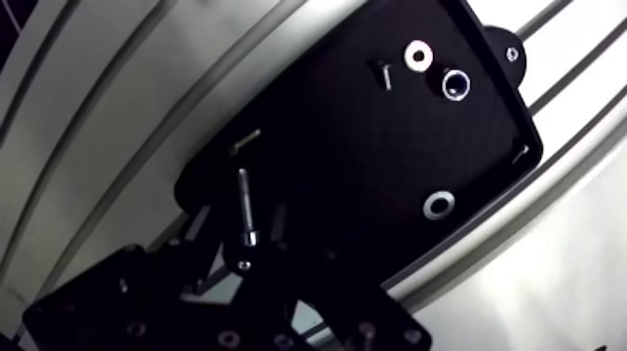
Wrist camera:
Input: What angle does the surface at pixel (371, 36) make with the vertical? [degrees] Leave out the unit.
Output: 88
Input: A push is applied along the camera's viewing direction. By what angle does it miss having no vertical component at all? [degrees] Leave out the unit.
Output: 65
